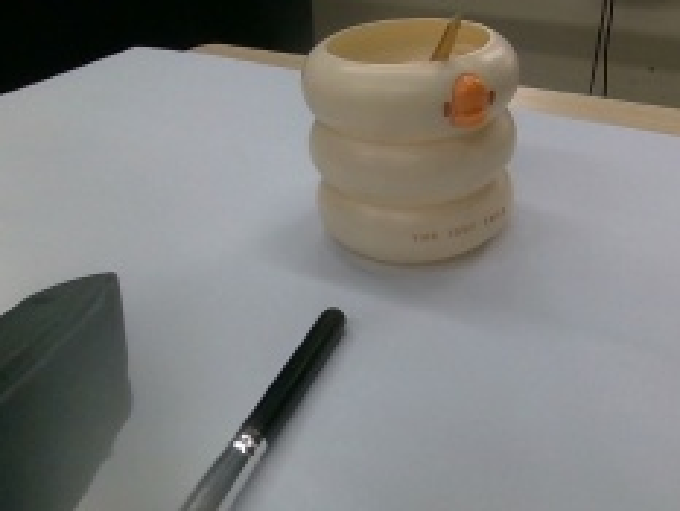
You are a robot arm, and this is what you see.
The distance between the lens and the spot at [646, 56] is 1414 mm.
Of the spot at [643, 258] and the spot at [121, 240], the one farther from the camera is the spot at [121, 240].
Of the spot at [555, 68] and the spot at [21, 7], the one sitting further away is the spot at [555, 68].
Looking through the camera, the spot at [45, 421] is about 71 mm away.
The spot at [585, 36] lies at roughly 1451 mm from the camera.
